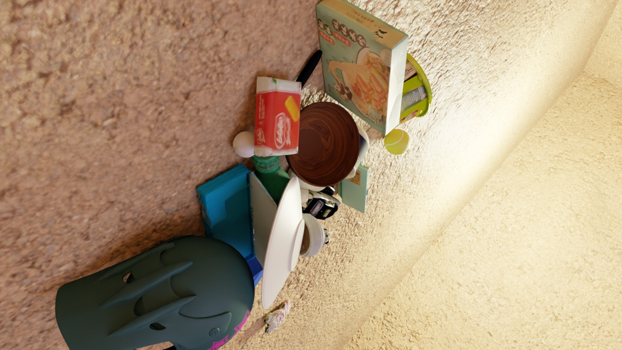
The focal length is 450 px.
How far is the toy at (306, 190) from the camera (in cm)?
87.6
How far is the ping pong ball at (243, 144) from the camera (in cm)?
68.4
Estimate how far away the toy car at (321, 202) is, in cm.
98.0
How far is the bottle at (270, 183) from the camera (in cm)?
79.0
